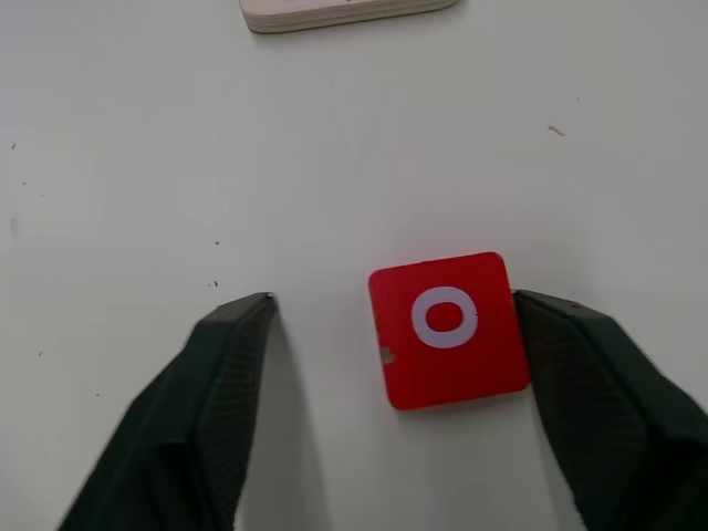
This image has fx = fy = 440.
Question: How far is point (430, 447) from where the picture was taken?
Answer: 10.9 cm

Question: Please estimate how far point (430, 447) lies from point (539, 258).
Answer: 5.8 cm

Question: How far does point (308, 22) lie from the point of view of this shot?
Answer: 12.8 cm

